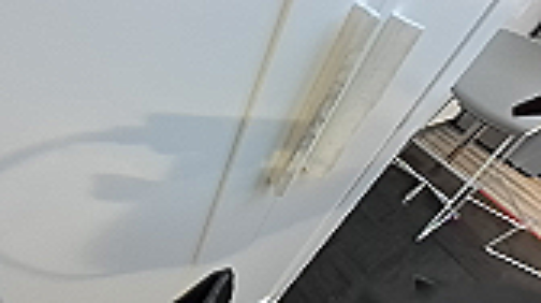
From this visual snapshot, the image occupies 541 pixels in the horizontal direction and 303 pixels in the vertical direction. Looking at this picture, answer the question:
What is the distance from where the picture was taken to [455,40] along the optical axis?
43.9 cm

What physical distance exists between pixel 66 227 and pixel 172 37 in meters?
0.180

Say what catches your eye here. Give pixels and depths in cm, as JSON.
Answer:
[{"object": "white stool", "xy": [500, 82], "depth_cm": 129.9}]

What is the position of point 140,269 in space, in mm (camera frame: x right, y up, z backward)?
(-155, -134, -352)

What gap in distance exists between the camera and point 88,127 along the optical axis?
189 mm

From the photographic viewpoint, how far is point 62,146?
18.9cm

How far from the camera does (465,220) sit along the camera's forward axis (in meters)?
1.989

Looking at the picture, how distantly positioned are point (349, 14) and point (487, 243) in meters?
2.238

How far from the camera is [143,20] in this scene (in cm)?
16.2

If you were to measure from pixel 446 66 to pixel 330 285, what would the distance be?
107.0cm

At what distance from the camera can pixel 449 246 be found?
172.9cm

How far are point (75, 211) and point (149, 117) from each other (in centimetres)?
10.2

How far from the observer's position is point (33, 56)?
143 mm

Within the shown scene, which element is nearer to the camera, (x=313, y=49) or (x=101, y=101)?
(x=101, y=101)

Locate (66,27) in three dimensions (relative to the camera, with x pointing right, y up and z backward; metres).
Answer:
(-0.100, 0.066, -0.143)

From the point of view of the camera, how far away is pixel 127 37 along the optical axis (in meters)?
0.163

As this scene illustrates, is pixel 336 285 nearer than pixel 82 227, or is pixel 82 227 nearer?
pixel 82 227

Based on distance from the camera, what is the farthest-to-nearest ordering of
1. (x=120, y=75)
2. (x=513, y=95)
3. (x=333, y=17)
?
(x=513, y=95) → (x=333, y=17) → (x=120, y=75)
